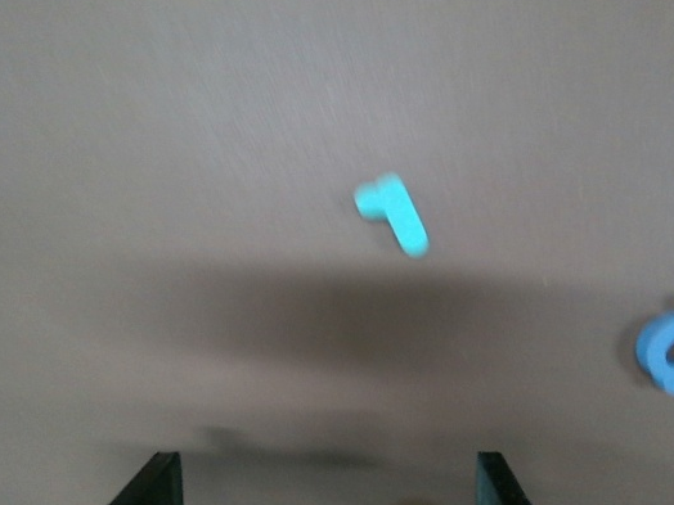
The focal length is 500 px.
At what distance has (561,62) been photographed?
16.1 cm

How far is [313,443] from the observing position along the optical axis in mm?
176

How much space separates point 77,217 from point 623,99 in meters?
0.185

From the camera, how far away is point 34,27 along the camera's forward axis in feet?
0.542

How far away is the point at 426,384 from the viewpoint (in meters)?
0.172

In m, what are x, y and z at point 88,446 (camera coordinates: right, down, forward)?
(-0.089, 0.069, 0.178)

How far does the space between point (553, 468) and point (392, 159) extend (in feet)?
0.411

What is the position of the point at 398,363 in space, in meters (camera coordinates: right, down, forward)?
(0.021, 0.039, 0.172)

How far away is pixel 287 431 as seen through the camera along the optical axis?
0.575 feet

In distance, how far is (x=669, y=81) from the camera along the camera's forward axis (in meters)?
0.160

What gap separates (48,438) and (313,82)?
0.155 m

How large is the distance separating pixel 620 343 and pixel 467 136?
9.1 cm

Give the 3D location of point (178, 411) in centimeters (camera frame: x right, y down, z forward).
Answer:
(-5.6, 5.6, 17.6)

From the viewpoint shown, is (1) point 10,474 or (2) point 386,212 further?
(1) point 10,474

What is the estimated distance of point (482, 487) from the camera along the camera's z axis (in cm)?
13.5

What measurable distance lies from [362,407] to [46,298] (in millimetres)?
115

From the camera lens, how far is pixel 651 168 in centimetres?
16.3

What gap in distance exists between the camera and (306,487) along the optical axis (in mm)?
177
